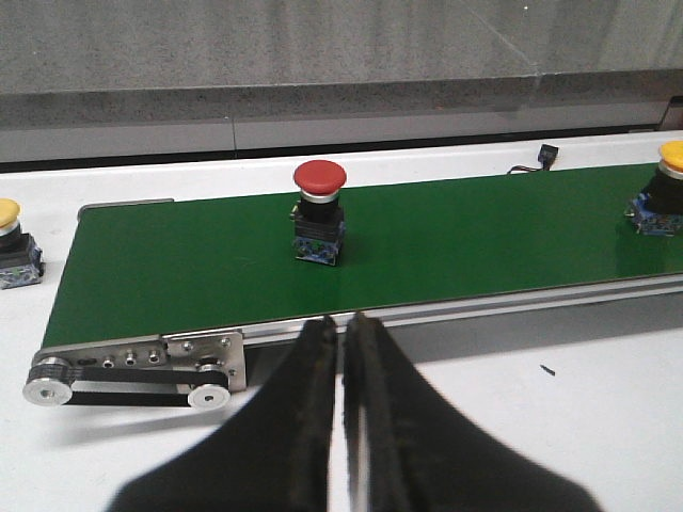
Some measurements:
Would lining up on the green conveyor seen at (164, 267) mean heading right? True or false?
False.
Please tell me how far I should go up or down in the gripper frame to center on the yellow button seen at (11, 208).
Down 63 mm.
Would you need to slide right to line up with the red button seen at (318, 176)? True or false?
False.
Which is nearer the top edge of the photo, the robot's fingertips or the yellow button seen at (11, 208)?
The yellow button seen at (11, 208).
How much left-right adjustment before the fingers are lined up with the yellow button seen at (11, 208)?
Left 271 mm.
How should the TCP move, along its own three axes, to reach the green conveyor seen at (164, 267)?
Left 131 mm, then down 93 mm, then forward 273 mm.
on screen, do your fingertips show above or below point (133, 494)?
Above.
